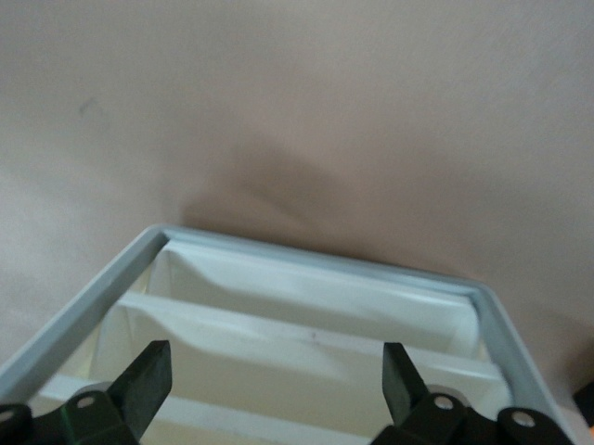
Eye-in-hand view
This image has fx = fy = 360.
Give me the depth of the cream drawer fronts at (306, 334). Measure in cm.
about 23.0 centimetres
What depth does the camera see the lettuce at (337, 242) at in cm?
can't see any lettuce
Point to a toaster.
not visible
